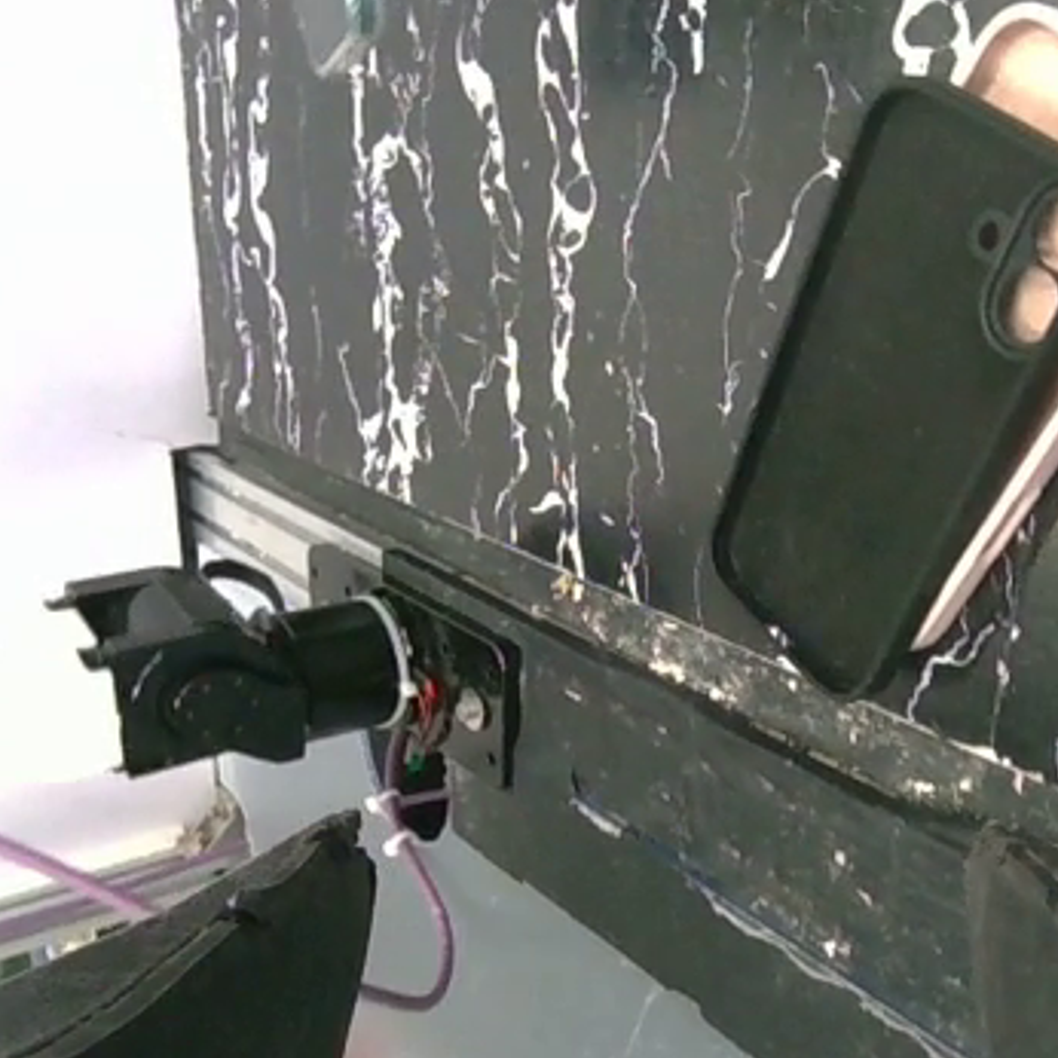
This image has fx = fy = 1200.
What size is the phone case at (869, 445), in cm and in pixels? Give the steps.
Physical size ≈ 15.3 cm
Opposite edges: (779, 639), (1020, 123)
Apparent size = √((1020 - 779)² + (639 - 123)²) = 570 px
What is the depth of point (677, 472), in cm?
40.7
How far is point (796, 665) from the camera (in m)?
0.351
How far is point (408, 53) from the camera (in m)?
0.483
